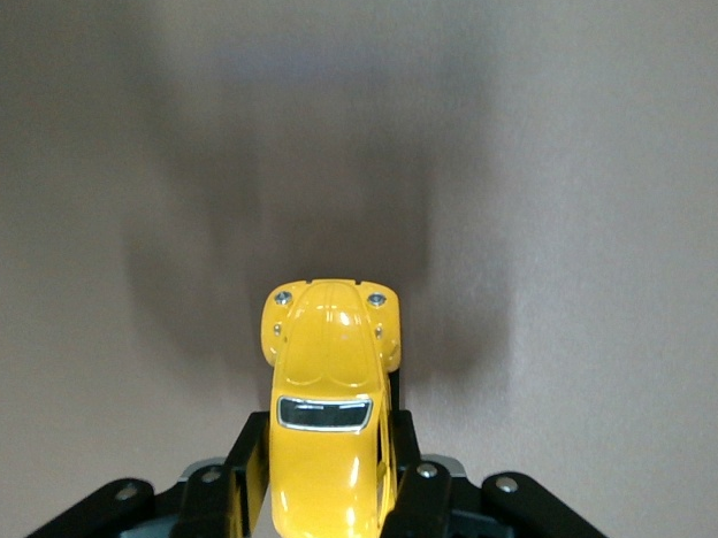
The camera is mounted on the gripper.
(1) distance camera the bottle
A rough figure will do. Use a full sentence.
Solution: I can't find the bottle in this picture.
(2) Estimate depth: the car. A rough figure will do. Use a full sentence.
Solution: The car is at a depth of 5 inches.
(3) What is the depth value of the spot at pixel (490, 406)? A rough figure will do. Use a full sentence.
Solution: From the viewpoint of this photo, the spot at pixel (490, 406) is 6 inches away.
